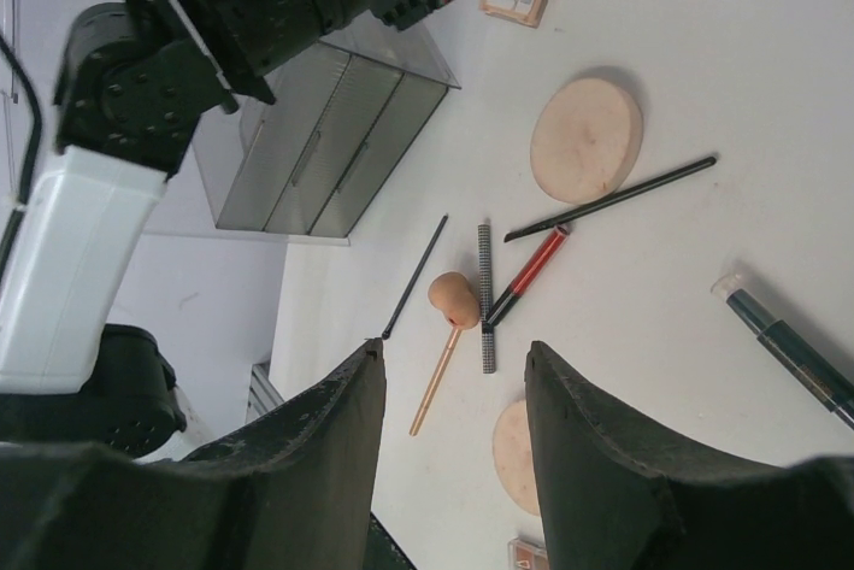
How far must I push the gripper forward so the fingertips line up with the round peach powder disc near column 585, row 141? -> 0.231 meters
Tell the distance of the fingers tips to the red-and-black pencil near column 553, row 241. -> 0.258 meters
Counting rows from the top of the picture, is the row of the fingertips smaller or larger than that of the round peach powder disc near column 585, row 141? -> larger
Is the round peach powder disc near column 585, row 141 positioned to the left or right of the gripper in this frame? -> right
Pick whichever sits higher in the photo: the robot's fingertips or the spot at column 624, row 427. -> the robot's fingertips
